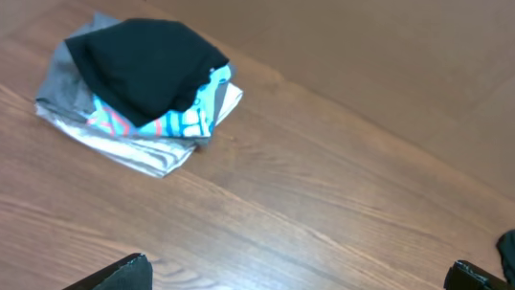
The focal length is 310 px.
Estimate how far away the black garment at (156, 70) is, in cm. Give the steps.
Real span ~ 19.2 cm
Endpoints: (105, 28), (193, 102)
Apparent span = sqrt((193 - 105)**2 + (102 - 28)**2) = 115 px
Depth = focal length * real span / apparent span = 310 * 19.2 / 115 = 51.8 cm
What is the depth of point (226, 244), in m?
0.558
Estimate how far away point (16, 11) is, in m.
0.626
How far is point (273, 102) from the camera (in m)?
0.764
